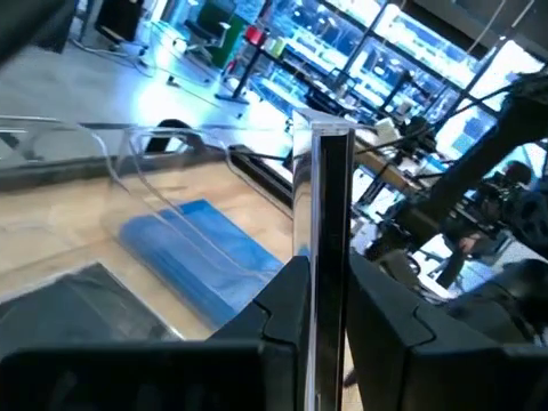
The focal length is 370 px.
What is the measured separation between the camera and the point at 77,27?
378.2 cm

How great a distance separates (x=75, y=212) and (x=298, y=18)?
4.388 m

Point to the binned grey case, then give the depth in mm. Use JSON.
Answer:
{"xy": [66, 311], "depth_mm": 317}

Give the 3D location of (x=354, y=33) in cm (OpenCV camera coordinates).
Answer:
(89.0, -189.3, 402.8)

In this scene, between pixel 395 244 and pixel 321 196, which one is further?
pixel 395 244

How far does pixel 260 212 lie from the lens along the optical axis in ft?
2.241

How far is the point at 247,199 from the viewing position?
70.0 cm

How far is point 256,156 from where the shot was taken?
2.804 ft

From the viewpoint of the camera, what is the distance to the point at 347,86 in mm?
4089

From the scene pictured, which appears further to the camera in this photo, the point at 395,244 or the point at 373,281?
the point at 395,244

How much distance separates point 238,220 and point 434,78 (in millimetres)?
3882

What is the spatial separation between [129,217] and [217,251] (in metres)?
0.110

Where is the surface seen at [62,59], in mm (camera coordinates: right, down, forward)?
(-1890, -1303, 3412)

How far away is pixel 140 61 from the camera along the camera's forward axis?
13.771 ft

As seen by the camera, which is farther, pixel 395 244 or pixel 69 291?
pixel 395 244

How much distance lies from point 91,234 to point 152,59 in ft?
14.770

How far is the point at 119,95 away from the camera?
334.1 centimetres

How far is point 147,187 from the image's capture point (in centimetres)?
54.6
